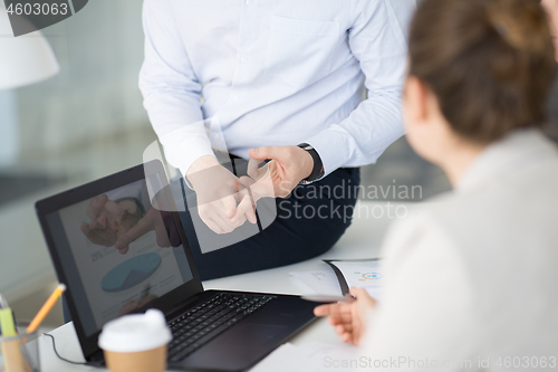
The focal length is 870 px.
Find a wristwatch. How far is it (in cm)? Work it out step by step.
Pixel: (316, 164)
Edges: (307, 143), (315, 180)
Apparent size = √((315 − 307)² + (180 − 143)²) = 38 px
Real size ≈ 7.3 cm
Depth = focal length × real size ÷ apparent size = 870 × 7.3 ÷ 38 = 167.1 cm
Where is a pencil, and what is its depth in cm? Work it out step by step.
Pixel: (46, 308)
Edges: (28, 333), (63, 284)
Apparent size = √((63 − 28)² + (333 − 284)²) = 60 px
Real size ≈ 7.8 cm
Depth = focal length × real size ÷ apparent size = 870 × 7.8 ÷ 60 = 113.1 cm
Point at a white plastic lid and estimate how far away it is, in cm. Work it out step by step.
Pixel: (135, 333)
Edges: (99, 340), (167, 327)
Apparent size = √((167 − 99)² + (340 − 327)²) = 69 px
Real size ≈ 8.6 cm
Depth = focal length × real size ÷ apparent size = 870 × 8.6 ÷ 69 = 108.4 cm
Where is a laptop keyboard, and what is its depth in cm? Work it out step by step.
Pixel: (210, 322)
Edges: (169, 346), (276, 296)
Apparent size = √((276 − 169)² + (346 − 296)²) = 118 px
Real size ≈ 18.1 cm
Depth = focal length × real size ÷ apparent size = 870 × 18.1 ÷ 118 = 133.4 cm
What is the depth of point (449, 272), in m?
0.969
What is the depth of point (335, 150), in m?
1.698
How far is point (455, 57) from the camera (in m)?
1.019
